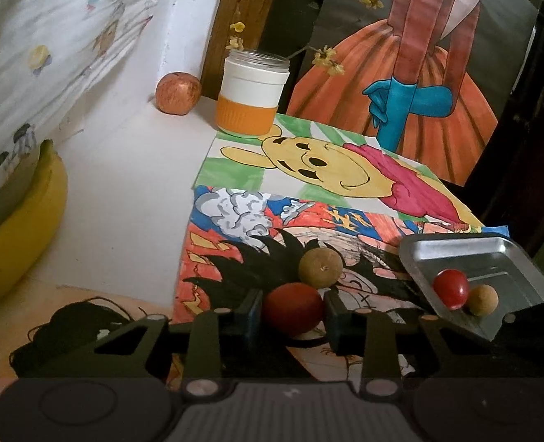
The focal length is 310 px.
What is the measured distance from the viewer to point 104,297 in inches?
5.68

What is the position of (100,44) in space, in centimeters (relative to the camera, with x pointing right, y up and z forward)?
(-12.9, 12.9, 17.2)

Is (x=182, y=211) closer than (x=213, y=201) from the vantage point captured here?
Yes

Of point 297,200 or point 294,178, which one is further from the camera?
point 294,178

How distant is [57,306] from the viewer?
0.424 feet

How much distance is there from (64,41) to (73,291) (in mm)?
152

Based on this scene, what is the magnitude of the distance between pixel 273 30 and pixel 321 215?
51.0cm

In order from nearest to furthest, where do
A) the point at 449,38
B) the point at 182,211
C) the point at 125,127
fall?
1. the point at 182,211
2. the point at 125,127
3. the point at 449,38

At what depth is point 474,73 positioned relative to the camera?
605 mm

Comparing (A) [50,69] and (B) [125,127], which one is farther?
(B) [125,127]

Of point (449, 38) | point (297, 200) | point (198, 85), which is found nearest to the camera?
point (297, 200)

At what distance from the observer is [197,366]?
0.070 m

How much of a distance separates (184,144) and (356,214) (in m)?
0.197

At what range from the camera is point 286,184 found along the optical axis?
0.996ft

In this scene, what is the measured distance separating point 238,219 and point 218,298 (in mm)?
81

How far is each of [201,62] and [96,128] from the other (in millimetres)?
223

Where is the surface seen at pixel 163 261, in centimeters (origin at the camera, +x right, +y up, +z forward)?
(-6.7, -2.4, 18.0)

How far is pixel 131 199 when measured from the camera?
0.220m

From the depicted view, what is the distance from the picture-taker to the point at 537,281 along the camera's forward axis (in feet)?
0.802

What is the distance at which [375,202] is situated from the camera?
0.319 meters

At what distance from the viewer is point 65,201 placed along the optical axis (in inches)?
7.00

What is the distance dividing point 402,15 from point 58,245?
75.0 cm

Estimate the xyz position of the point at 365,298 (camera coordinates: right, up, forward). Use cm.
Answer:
(6.3, -5.3, 19.7)
